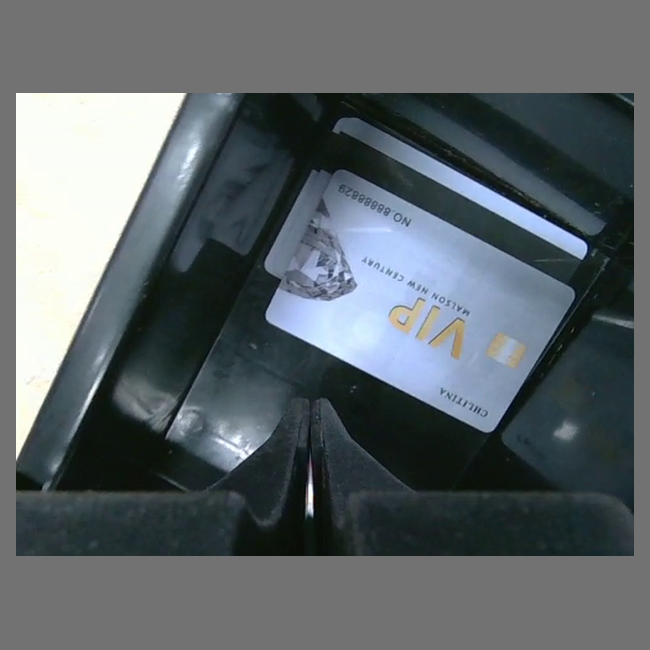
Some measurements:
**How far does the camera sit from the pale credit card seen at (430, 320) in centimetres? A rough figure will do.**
Roughly 16 cm.

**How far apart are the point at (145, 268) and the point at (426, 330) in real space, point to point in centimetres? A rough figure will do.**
About 10 cm, straight-line.

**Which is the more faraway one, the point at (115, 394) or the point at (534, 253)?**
The point at (534, 253) sits farther back.

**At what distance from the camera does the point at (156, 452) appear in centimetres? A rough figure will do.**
Approximately 17 cm.

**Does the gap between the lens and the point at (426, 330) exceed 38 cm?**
no

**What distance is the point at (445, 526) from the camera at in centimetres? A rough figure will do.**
It's about 3 cm away.

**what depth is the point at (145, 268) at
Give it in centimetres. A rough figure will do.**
It's about 9 cm away.

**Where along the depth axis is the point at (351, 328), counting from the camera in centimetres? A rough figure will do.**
Somewhere near 16 cm.

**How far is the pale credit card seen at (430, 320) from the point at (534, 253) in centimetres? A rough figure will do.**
Close to 4 cm.

